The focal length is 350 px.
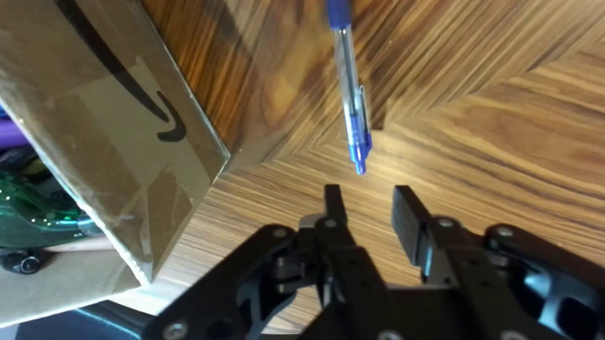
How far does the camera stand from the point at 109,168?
0.13 meters

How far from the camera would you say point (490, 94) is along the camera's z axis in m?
0.19

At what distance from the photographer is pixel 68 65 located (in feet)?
0.41

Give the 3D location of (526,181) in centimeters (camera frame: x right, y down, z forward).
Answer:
(14.0, 0.6, 22.0)

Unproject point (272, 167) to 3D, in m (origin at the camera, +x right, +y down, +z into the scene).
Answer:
(-0.021, -0.003, 0.229)

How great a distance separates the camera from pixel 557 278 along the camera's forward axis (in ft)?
0.33

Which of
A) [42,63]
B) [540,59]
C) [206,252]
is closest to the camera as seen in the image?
[42,63]

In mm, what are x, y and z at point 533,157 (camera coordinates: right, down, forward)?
(138, -9, 210)

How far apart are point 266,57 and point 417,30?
0.263 ft

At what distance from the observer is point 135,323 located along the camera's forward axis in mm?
1191

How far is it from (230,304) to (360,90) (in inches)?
5.62

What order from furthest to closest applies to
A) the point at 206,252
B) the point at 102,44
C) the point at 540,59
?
the point at 206,252, the point at 540,59, the point at 102,44

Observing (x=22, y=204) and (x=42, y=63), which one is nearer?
(x=42, y=63)

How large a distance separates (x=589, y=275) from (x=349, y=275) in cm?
6.9

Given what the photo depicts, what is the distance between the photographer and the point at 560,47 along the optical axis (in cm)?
17.5

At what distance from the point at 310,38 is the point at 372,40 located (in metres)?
0.03

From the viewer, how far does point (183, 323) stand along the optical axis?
81 millimetres

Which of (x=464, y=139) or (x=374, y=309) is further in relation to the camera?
(x=464, y=139)

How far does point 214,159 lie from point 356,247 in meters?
0.13

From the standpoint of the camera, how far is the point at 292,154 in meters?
0.22

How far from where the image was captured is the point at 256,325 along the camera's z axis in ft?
0.34

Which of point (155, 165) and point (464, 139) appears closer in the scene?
point (155, 165)

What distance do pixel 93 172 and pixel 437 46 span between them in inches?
6.61
